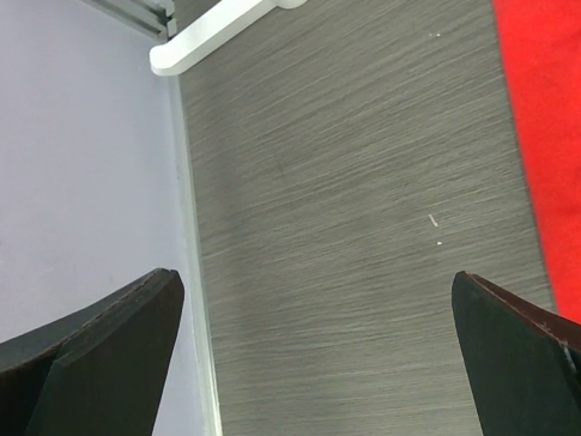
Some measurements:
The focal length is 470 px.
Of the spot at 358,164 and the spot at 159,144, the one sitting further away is the spot at 159,144.
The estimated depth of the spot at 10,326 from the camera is 395 millimetres.
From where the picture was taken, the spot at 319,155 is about 412 millimetres away.
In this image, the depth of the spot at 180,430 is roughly 486 millimetres.
